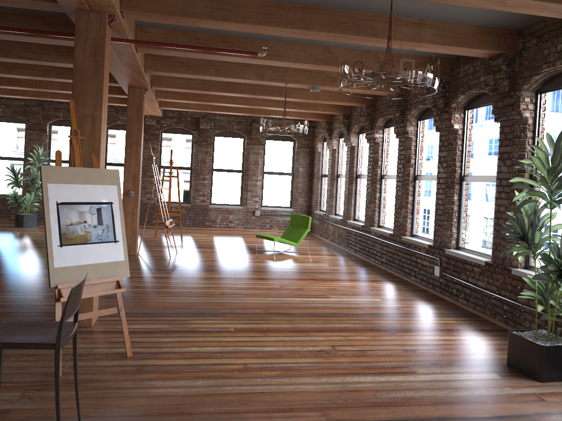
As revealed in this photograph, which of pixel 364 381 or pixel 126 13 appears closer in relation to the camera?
pixel 364 381

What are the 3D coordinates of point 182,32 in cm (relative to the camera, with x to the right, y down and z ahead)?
(-127, -229, 634)

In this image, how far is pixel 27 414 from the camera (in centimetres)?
320

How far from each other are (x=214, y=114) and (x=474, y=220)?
29.8 feet

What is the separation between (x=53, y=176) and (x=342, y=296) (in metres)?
4.18

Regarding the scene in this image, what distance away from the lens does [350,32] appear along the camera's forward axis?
5257 mm

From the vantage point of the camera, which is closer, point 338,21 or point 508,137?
point 338,21

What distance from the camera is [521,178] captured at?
428 centimetres

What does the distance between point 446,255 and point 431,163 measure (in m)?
1.66

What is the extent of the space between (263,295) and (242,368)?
254cm

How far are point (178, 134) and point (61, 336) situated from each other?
12.2 m

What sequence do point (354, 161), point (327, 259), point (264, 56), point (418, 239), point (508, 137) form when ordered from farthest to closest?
point (354, 161)
point (327, 259)
point (418, 239)
point (264, 56)
point (508, 137)

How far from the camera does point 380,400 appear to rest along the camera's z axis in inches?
145

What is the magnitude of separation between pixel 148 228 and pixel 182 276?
6.44 meters

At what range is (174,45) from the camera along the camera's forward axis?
18.7ft

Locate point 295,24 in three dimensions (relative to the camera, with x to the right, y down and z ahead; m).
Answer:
(0.15, -1.95, 5.14)

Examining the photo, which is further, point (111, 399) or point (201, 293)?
point (201, 293)

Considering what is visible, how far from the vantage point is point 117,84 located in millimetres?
9081

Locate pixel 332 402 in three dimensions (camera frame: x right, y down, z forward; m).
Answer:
(0.36, 1.36, 3.61)

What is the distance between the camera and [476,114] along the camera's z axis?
680 cm

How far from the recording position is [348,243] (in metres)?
11.3

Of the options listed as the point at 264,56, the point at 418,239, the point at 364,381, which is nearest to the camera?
the point at 364,381

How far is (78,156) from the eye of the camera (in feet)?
13.8
